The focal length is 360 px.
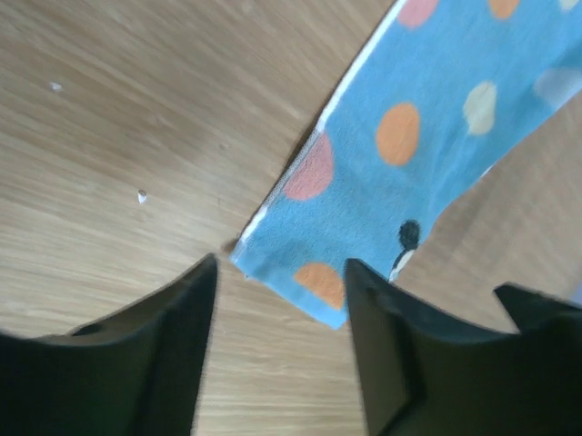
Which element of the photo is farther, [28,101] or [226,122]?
[226,122]

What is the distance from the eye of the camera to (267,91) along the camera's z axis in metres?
0.202

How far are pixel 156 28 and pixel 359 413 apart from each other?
425 millimetres

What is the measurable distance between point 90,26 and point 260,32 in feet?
0.262

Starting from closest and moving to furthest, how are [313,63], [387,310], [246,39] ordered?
[387,310] → [246,39] → [313,63]

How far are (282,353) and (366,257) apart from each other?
0.117 m

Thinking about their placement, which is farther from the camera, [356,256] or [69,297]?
[356,256]

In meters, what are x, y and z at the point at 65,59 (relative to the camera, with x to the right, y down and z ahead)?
(-0.096, -0.068, 0.150)

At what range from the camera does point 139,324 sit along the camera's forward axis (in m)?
0.078

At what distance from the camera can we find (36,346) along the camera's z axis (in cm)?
4.1

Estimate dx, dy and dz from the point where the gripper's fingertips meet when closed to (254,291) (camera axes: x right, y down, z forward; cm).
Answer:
(-2.4, 3.3, 10.6)

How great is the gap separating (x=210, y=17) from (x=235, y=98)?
0.040 meters

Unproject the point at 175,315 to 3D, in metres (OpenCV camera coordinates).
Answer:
(-0.029, 0.024, 0.089)

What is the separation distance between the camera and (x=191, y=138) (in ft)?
0.625

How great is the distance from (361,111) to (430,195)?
0.299 ft

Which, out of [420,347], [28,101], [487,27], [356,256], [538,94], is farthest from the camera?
[538,94]

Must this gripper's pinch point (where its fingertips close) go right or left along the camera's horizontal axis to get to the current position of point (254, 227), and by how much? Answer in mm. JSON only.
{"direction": "left", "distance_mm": 21}

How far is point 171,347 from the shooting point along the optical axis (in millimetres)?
86

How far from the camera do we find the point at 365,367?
0.369 feet

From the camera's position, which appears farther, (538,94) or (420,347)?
(538,94)

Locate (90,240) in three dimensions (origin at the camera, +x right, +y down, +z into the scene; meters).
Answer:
(-0.105, 0.011, 0.185)

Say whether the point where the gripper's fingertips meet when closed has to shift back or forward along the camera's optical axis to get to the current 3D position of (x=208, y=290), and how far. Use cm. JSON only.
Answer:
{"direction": "back", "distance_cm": 2.1}

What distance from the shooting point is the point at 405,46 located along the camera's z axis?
23.6cm

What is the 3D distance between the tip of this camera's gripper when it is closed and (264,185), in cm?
8.6

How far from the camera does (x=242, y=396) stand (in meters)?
0.295

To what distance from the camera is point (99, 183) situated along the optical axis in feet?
0.578

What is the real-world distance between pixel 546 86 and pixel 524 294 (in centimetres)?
20.3
